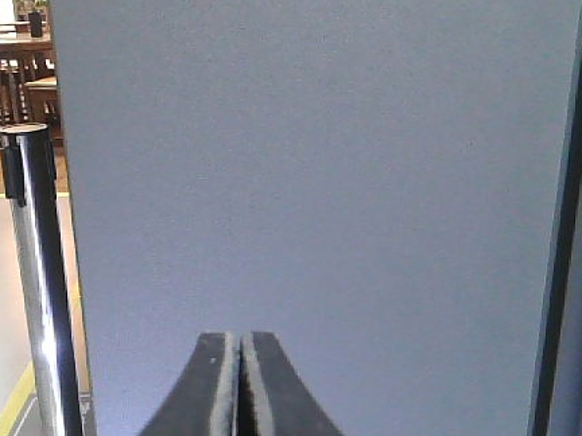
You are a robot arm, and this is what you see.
The spot at (350, 358) is at a depth of 0.581 m.
From where the picture was taken, the spot at (503, 27) is about 0.495 m away.
The camera sees the spot at (220, 164) at a depth of 0.519 m.
The range from the camera to the spot at (303, 74) is 0.503 m.
The spot at (278, 300) is at a depth of 0.559 m.
The 3D distance between the spot at (297, 74) and the spot at (350, 358) comes to 0.244 m.
